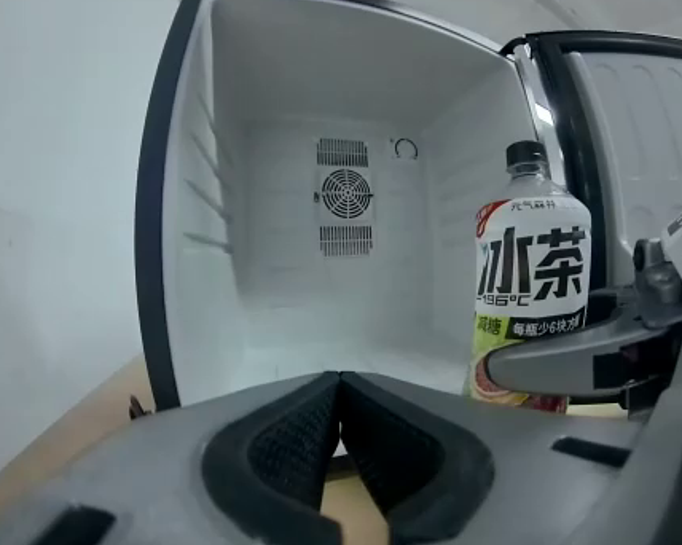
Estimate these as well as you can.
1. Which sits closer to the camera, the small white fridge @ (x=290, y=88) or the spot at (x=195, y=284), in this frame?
the spot at (x=195, y=284)
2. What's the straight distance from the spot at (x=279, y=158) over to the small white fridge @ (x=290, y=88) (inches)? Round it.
It's about 4 in.
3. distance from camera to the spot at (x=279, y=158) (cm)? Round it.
The spot at (x=279, y=158) sits about 35 cm away.
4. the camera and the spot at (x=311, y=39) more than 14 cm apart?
Yep.
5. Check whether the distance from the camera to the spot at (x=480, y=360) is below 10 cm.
Nope.
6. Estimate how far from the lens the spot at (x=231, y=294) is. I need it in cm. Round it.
It's roughly 31 cm from the lens.
